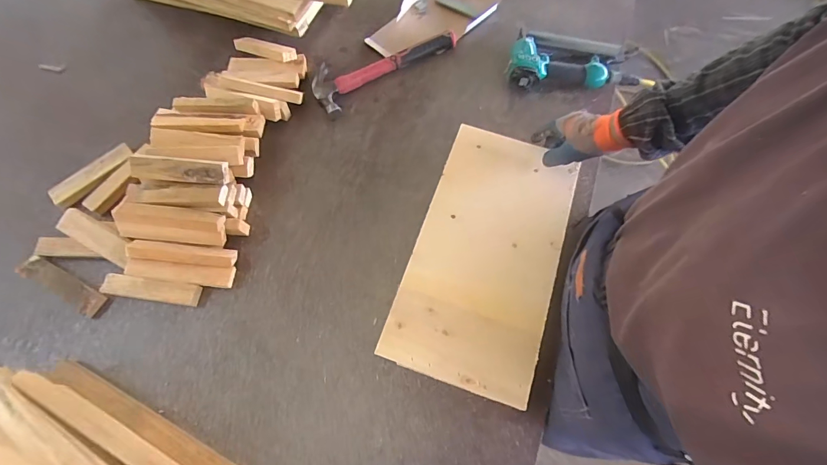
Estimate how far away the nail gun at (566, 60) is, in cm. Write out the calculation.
Edges: (509, 60), (643, 79)
Physical size ≈ 27.9 cm
Size in pixels = √((643 - 509)² + (79 - 60)²) = 135 px
Focal length ≈ 380 px
Depth = focal length · physical size / size in pixels = 380 · 27.9 / 135 = 78.5 cm
